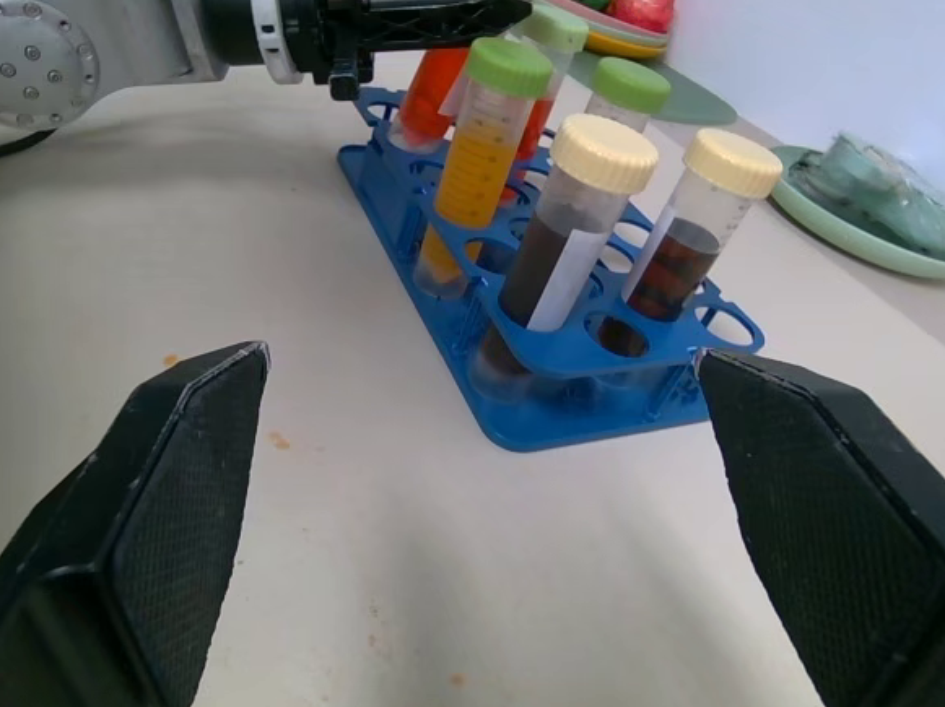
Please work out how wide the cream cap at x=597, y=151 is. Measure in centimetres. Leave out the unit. 3.3
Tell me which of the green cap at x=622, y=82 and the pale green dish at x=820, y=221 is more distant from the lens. pale green dish
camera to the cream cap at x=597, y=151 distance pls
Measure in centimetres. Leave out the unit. 20.2
